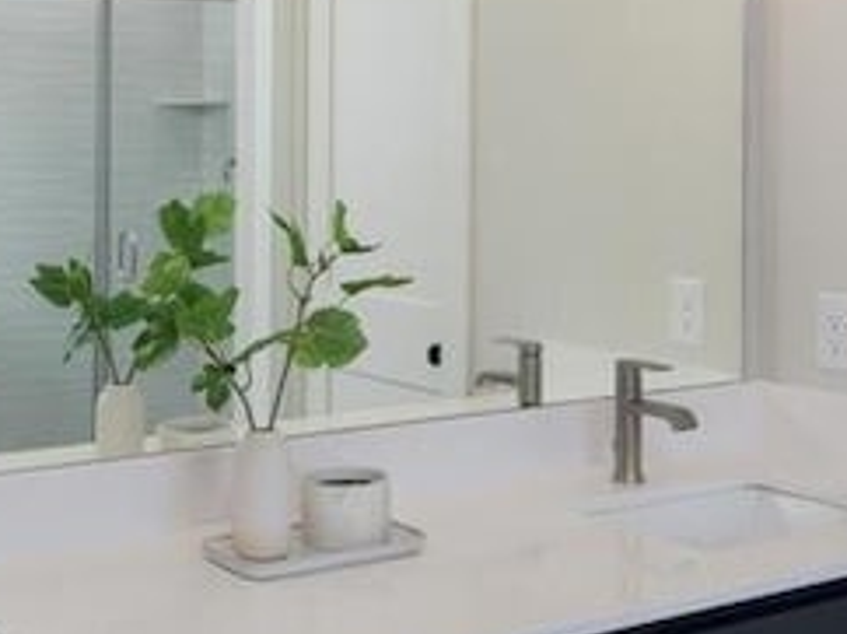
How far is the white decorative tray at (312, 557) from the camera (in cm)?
193.3
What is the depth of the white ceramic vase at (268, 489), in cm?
191.5
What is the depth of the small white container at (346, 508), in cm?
196.2
